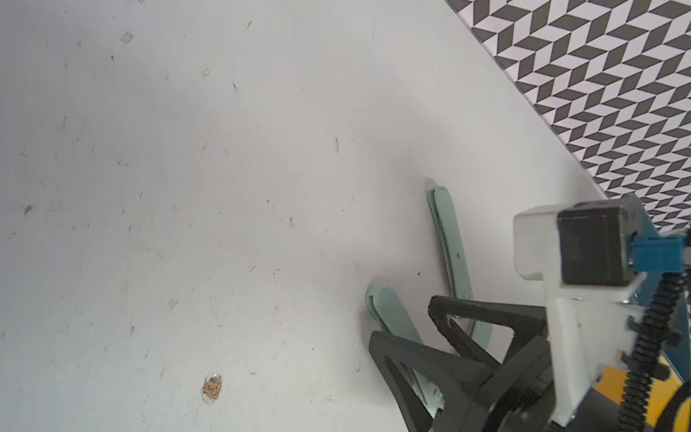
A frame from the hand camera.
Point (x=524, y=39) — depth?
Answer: roughly 19.9 inches
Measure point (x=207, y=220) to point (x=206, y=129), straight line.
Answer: roughly 1.9 inches
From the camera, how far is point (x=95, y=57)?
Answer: roughly 7.9 inches
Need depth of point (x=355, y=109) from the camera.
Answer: roughly 12.8 inches
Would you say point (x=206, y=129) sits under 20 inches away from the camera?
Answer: yes
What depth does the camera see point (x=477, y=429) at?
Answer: roughly 8.1 inches
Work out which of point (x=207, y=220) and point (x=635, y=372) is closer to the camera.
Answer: point (x=635, y=372)
